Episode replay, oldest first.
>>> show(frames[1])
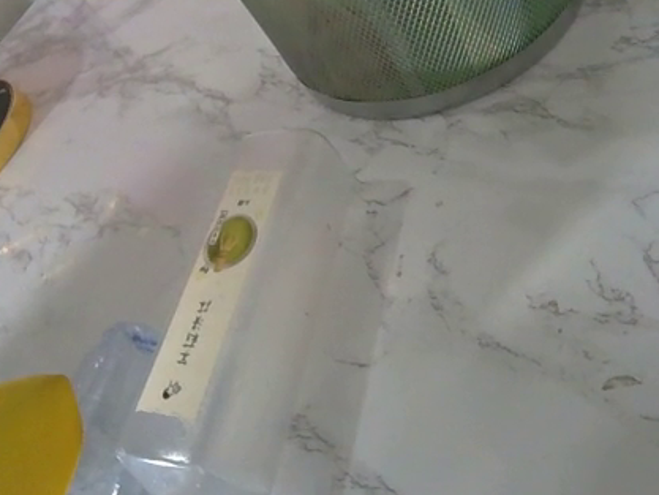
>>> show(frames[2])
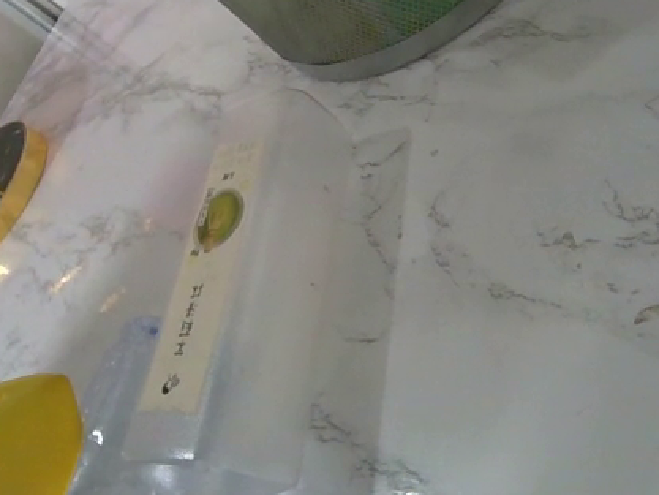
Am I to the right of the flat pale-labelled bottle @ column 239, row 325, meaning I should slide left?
yes
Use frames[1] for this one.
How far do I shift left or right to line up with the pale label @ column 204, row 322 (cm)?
7.9 left
